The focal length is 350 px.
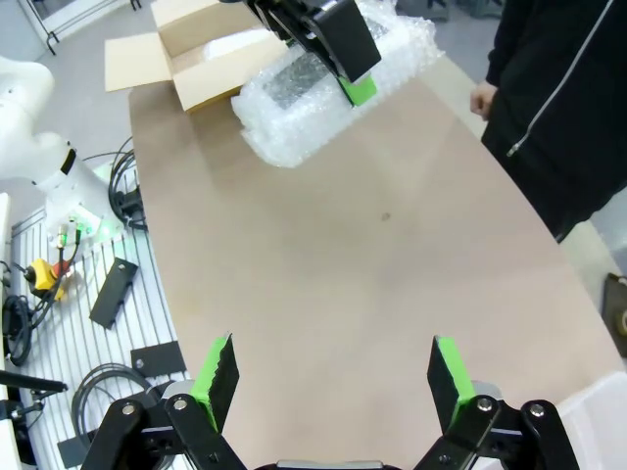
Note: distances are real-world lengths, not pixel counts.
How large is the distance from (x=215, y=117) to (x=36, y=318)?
2.041 ft

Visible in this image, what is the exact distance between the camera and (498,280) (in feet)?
1.553

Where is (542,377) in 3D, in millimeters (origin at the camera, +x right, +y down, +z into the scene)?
(325, 192, 404)

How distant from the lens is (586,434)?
0.354 m

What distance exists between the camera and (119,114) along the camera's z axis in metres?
2.004

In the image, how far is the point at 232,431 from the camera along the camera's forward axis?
416 millimetres

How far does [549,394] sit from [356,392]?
283 mm

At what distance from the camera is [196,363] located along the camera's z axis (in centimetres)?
45.8

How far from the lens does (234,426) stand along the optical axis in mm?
418

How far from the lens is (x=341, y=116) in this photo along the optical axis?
257mm

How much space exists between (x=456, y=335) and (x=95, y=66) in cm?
325.7

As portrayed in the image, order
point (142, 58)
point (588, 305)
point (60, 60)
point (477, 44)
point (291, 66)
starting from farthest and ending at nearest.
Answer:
point (60, 60) → point (477, 44) → point (142, 58) → point (588, 305) → point (291, 66)

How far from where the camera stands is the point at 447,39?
2042mm

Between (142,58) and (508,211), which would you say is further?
(142,58)

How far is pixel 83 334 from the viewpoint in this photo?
2.083 ft

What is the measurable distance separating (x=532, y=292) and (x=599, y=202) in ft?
0.937

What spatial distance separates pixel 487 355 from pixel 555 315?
0.135 m

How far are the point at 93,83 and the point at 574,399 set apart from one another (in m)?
3.188

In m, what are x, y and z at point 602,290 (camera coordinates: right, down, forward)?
(1.358, 0.225, 1.263)

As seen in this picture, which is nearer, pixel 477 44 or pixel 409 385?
pixel 409 385

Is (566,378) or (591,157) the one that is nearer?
(566,378)

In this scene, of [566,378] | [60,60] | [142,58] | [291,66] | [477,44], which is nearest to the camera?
[291,66]

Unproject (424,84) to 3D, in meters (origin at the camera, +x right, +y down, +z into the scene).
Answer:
(0.228, -0.325, 0.655)
